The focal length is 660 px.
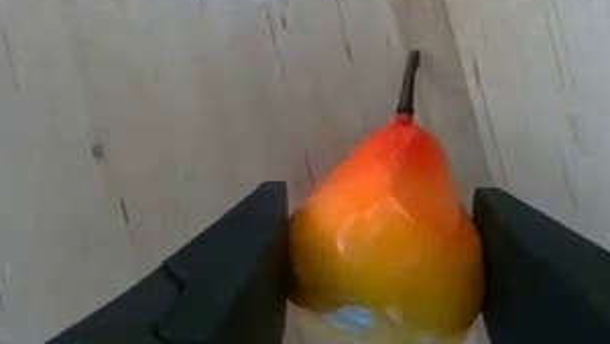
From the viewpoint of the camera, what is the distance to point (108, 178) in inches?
4.76

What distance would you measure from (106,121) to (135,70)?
0.011 metres

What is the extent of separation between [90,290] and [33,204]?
0.72 inches

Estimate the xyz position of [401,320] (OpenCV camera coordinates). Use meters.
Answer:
(0.013, 0.019, 0.088)

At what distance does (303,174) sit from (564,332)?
0.060 meters

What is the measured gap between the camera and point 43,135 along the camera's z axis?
12.0cm

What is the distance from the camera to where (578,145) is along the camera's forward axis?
0.417 feet

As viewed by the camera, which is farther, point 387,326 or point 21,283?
point 21,283

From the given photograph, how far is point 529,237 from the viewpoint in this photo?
8.4 centimetres

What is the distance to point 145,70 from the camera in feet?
0.395

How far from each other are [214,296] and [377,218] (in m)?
0.027

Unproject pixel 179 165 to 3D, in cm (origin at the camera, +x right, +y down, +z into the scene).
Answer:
(-2.3, -0.1, 12.2)

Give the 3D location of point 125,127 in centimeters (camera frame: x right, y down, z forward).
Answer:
(-3.3, -0.8, 12.1)

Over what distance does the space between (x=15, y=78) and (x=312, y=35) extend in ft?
0.178

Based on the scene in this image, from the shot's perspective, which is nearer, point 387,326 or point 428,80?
point 387,326

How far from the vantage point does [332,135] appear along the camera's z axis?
0.123 m

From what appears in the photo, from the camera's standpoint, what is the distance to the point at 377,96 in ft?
0.406

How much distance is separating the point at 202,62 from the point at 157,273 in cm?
5.6

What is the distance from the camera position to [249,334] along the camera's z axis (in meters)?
0.074

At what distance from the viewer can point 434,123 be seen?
125mm

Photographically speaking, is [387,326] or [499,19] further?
[499,19]
